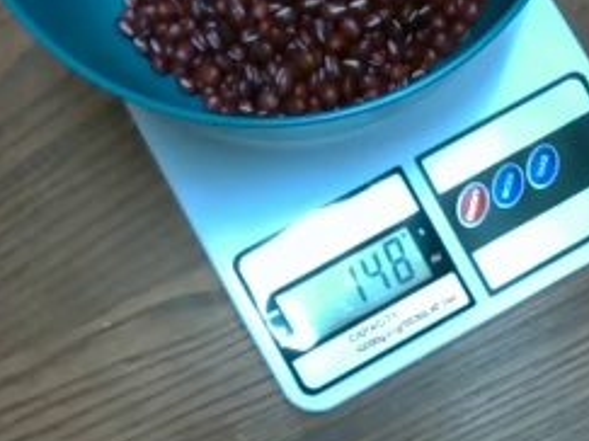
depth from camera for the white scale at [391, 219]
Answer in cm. 27.7 cm
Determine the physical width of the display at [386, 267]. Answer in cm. 2.0 cm
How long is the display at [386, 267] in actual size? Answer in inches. 2.1 in
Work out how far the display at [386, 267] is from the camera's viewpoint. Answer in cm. 27.7 cm
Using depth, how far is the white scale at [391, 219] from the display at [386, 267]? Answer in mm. 17 mm
